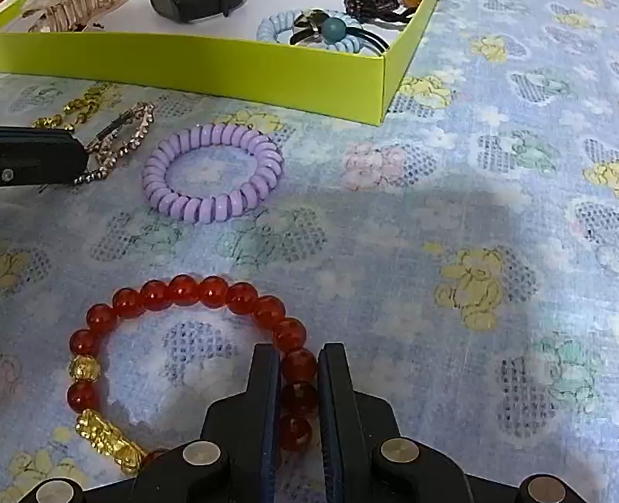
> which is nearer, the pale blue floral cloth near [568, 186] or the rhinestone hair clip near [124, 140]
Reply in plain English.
The pale blue floral cloth sits closer.
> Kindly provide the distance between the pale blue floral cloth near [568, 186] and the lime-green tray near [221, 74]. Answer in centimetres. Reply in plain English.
Just about 15.3 centimeters.
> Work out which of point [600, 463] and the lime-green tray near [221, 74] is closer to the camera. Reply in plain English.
Point [600, 463], I think.
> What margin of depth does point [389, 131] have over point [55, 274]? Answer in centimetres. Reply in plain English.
About 3.4 centimeters.
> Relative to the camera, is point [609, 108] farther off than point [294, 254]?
Yep.
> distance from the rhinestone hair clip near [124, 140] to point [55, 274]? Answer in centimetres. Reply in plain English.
About 7.1 centimeters, straight-line.
